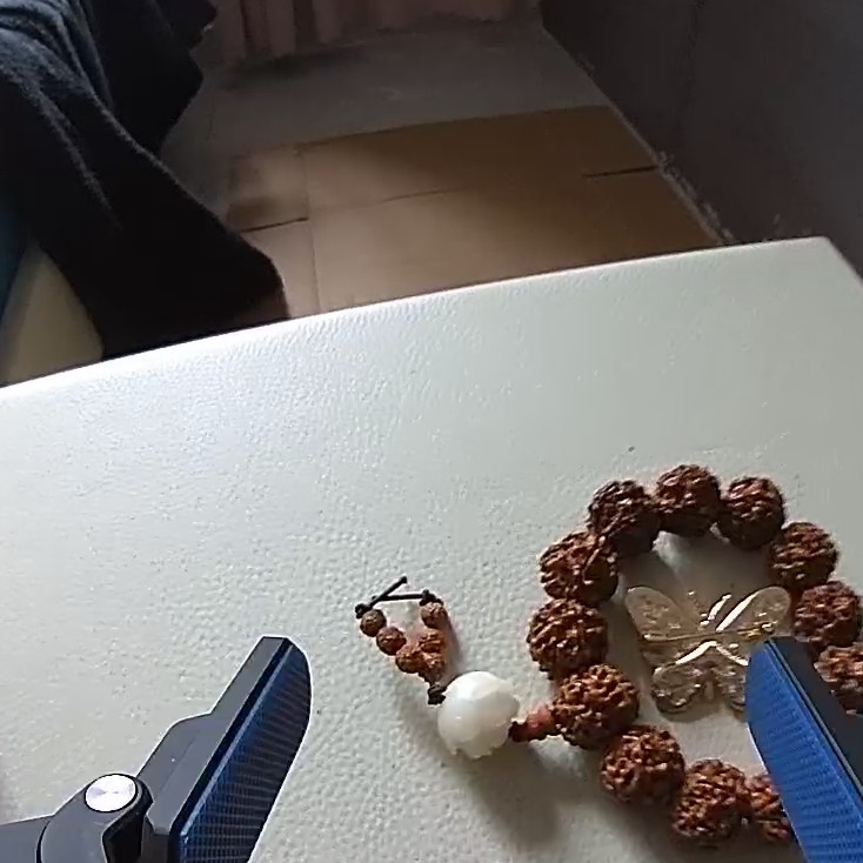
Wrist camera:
Q: How wide is the white carved bead near (x=477, y=714) from the gripper's point of view?
A: approximately 1.6 cm
Q: Need depth of the white table near (x=283, y=461) from the camera.
A: approximately 19.7 cm
